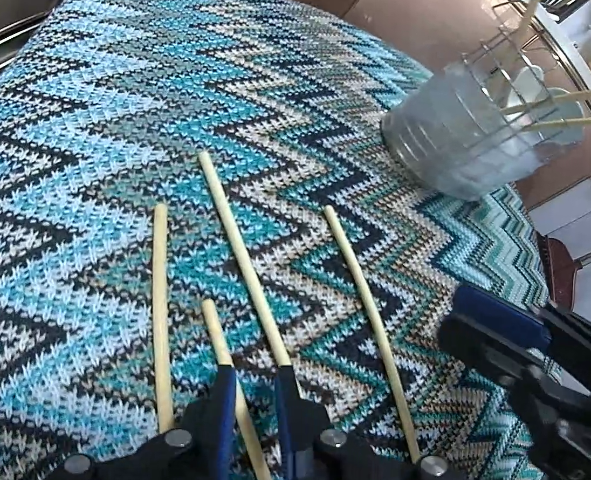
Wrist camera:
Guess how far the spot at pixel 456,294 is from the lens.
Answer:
About 15.5 cm
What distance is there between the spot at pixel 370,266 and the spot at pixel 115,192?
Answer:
About 13.7 cm
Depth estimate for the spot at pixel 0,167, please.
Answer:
About 10.4 cm
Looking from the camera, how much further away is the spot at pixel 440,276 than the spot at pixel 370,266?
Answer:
About 3.4 cm
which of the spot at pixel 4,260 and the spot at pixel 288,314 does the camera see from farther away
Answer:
The spot at pixel 288,314
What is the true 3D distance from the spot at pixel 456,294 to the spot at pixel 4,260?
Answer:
About 20.8 cm
